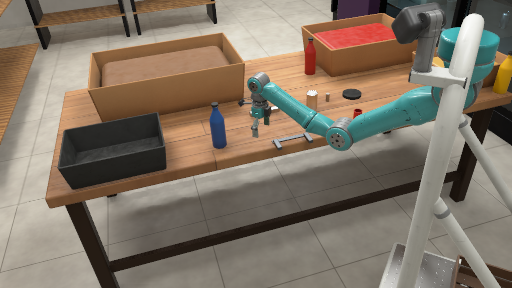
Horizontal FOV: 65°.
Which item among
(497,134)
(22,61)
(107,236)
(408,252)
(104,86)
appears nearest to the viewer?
(408,252)

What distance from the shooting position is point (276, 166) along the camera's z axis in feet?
9.747

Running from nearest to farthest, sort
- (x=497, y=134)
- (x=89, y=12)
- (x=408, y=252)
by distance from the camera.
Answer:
(x=408, y=252), (x=497, y=134), (x=89, y=12)

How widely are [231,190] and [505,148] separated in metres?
2.052

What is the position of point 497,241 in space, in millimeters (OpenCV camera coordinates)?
(1374, 555, 2300)

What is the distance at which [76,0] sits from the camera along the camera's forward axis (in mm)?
6082

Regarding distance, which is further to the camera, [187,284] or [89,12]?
[89,12]

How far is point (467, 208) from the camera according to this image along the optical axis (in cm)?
252.3

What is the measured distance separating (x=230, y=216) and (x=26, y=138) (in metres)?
2.083

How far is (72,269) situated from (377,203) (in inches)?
74.01

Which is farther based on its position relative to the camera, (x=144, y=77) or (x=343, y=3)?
(x=343, y=3)

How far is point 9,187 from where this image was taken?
2938 mm

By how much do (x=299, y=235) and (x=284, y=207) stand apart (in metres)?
0.254

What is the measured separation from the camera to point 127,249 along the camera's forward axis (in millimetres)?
2399

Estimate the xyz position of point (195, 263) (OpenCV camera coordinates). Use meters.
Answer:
(-0.342, 0.676, 2.287)

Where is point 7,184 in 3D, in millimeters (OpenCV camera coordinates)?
(-1824, 297, 2967)

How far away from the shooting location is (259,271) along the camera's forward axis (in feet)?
7.282

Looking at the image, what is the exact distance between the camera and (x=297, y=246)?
2.348 meters

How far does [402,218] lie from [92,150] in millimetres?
1817

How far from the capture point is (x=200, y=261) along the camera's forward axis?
2.297m

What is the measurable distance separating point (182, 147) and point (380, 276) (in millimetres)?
1249

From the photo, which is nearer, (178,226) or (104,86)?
(104,86)

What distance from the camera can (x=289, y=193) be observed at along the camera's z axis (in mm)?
2724
